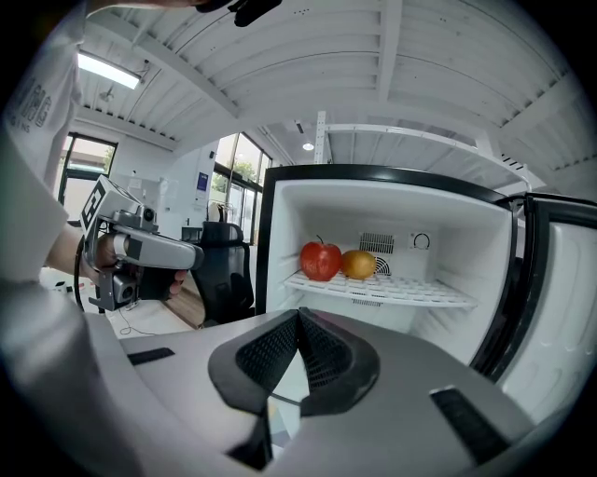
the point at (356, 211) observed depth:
27.5 centimeters
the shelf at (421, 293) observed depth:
19.7 centimeters
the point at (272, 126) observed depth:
386.6 centimeters
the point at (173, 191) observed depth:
222.9 centimeters
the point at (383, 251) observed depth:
32.4 centimeters
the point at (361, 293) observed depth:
19.8 centimeters
